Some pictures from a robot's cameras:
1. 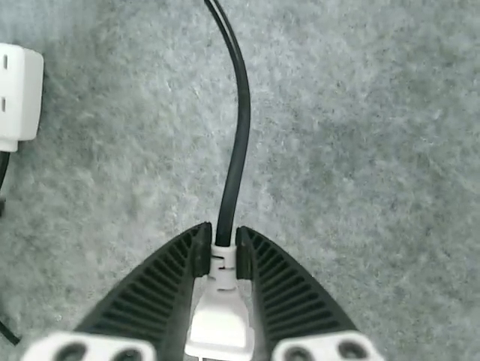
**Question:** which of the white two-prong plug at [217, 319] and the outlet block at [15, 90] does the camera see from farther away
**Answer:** outlet block

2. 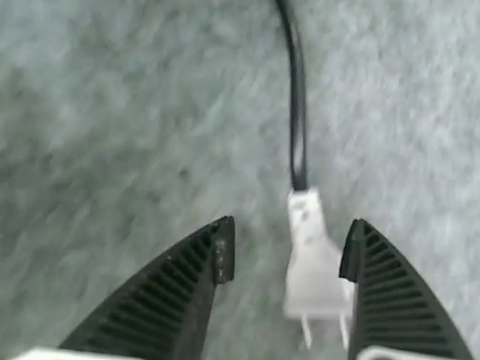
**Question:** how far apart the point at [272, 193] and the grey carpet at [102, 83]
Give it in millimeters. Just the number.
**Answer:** 72

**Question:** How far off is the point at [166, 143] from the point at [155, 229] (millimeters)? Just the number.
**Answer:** 30

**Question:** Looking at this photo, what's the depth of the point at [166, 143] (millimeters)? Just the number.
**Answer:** 142

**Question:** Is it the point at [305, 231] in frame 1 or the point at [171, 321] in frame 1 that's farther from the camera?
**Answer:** point at [305, 231] in frame 1

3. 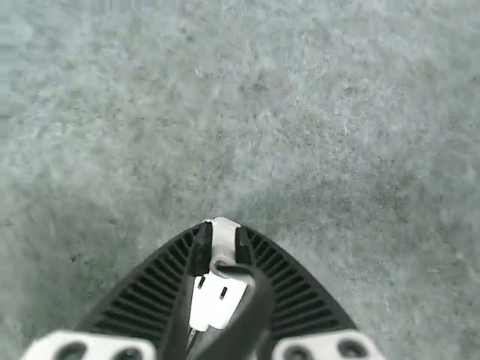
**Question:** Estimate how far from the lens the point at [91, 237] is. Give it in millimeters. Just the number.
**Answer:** 213

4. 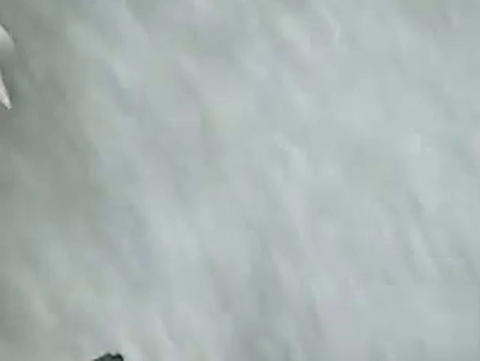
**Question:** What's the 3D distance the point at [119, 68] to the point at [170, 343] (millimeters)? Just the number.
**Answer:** 81

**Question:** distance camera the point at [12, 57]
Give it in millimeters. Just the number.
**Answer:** 221

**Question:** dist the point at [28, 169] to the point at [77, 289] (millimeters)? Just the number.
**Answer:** 37

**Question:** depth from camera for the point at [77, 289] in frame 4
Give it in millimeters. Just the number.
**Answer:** 207

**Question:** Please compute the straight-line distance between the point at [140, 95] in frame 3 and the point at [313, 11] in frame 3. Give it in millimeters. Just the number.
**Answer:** 124

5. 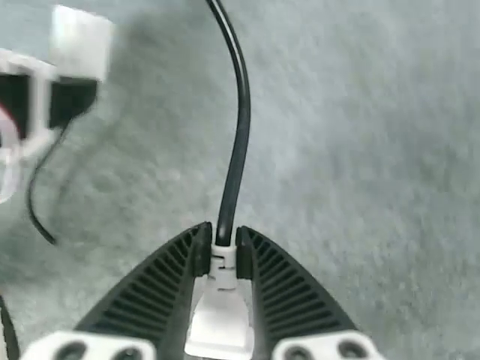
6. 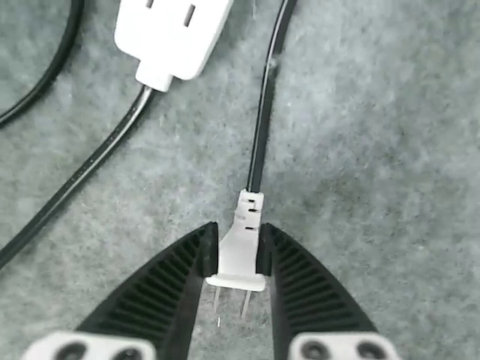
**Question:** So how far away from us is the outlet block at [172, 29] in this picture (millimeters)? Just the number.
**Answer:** 111

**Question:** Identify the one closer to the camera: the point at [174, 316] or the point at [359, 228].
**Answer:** point at [174, 316]

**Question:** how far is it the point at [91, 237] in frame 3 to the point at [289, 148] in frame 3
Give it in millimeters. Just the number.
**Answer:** 135

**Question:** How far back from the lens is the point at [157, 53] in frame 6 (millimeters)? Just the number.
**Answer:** 115

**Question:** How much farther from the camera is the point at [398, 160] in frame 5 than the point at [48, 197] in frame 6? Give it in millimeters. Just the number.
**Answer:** 147

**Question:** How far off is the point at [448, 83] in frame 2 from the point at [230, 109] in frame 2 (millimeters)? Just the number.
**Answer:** 108

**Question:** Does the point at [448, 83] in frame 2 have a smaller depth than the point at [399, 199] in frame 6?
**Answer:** No

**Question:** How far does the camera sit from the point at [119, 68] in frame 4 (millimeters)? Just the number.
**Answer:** 228

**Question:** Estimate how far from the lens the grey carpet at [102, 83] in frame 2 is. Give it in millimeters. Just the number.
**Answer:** 132

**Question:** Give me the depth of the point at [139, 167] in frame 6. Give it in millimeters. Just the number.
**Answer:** 139

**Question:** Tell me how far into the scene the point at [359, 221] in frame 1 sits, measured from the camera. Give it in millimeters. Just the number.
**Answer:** 210

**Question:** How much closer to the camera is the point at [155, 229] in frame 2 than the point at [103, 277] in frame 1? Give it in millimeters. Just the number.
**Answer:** 70

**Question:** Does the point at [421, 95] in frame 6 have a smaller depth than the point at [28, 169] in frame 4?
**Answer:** Yes

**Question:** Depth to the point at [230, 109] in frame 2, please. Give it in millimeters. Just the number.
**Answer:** 149

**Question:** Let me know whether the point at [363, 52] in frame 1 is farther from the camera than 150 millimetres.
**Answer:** Yes

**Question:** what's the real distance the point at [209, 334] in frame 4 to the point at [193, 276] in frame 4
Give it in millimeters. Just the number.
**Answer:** 17

